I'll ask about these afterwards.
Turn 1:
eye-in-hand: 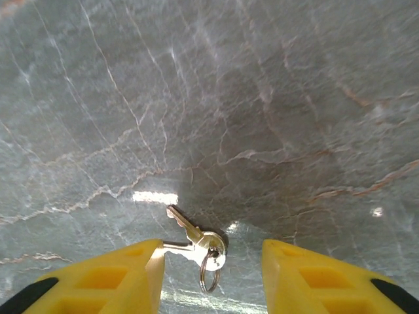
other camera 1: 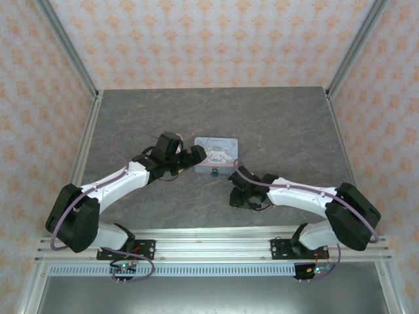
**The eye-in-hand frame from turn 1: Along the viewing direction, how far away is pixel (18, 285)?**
14.6 cm.

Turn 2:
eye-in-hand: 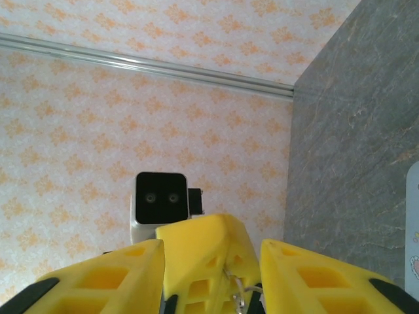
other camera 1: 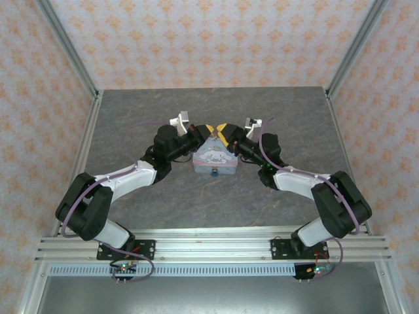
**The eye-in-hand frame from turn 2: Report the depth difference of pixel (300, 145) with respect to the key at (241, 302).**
50.1 cm.

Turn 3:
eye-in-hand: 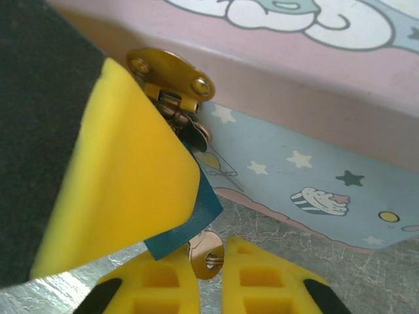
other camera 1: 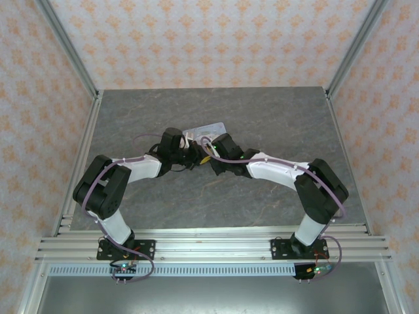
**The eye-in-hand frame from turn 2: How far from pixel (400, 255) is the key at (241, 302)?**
26.1 cm.

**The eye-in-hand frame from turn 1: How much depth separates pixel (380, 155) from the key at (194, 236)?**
2.4 cm.

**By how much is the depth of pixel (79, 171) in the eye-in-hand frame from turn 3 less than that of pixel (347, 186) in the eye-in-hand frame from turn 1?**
4.7 cm.

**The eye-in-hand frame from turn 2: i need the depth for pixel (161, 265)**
9.0 cm.

